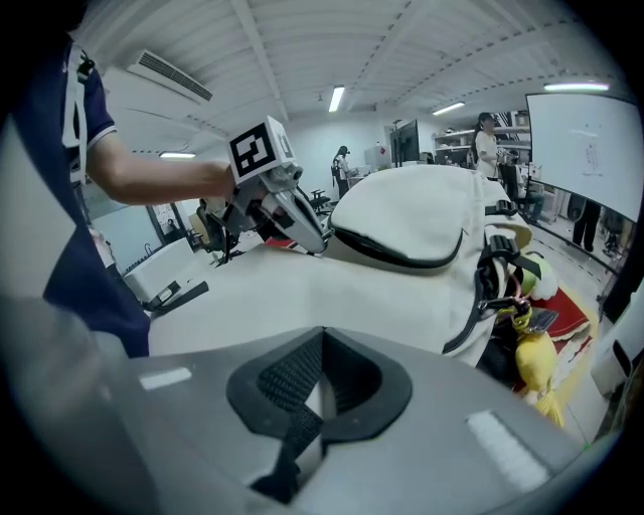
I need to know which is nearer the camera, the spot at pixel (x=327, y=209) or the spot at pixel (x=396, y=176).
The spot at pixel (x=396, y=176)
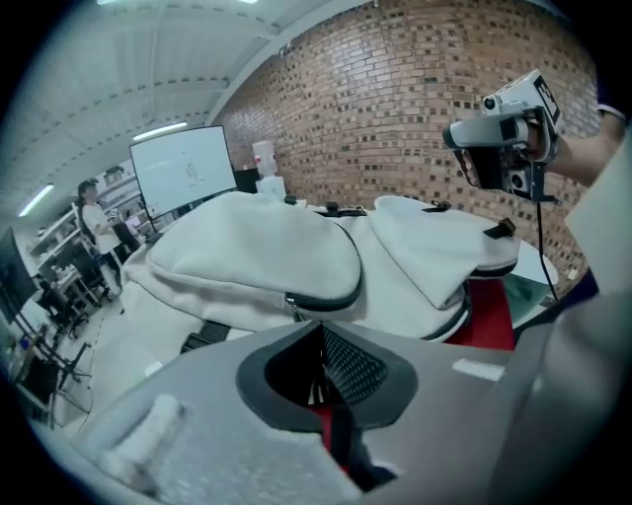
I need to know which is nearer the camera, the spot at pixel (x=385, y=254) or the black zipper seen at (x=331, y=304).
The black zipper seen at (x=331, y=304)
